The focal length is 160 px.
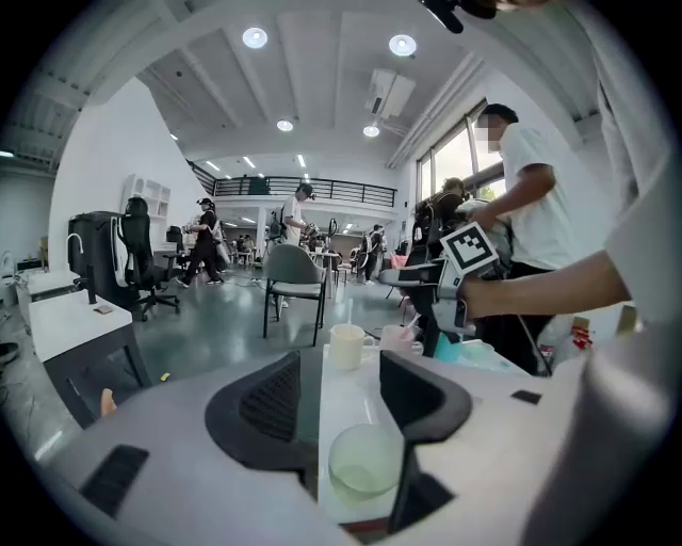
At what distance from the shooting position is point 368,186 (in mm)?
5831

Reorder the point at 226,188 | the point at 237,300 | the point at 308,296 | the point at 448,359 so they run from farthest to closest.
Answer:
the point at 226,188 → the point at 237,300 → the point at 308,296 → the point at 448,359

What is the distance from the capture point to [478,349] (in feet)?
1.38

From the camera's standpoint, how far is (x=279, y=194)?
18.784 ft

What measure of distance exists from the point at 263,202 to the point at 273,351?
6059mm

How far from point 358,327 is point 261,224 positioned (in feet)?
20.64

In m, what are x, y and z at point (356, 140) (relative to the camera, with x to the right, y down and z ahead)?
(0.693, -5.221, 5.229)

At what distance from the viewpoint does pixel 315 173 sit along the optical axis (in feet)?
19.16

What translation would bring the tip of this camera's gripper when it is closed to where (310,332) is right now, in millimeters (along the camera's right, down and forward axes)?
(-277, 511, 1364)

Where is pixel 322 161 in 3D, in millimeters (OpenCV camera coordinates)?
(-655, -4466, 5653)

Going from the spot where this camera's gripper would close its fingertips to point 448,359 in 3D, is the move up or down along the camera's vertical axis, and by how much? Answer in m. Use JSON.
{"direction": "down", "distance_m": 0.204}

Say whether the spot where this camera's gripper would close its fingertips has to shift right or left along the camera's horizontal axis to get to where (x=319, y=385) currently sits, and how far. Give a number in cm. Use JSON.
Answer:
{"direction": "left", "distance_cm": 12.4}

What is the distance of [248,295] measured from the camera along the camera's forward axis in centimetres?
226.6

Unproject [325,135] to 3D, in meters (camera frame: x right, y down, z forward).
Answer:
(-0.513, -5.347, 5.126)

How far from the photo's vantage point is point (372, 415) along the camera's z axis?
239 millimetres

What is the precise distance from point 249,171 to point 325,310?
7275 millimetres

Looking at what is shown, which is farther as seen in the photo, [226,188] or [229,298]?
[226,188]

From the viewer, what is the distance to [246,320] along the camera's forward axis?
4.950ft

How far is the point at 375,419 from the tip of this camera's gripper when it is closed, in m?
0.25

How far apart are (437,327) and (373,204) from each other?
6304 mm

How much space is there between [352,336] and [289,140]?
24.447 ft

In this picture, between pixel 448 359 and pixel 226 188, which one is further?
pixel 226 188

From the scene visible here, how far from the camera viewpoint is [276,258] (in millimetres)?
1089

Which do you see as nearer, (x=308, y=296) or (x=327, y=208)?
(x=308, y=296)

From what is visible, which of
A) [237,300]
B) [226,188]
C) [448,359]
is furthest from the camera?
[226,188]

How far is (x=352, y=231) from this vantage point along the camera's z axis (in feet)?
24.22

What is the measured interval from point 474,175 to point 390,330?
3995mm
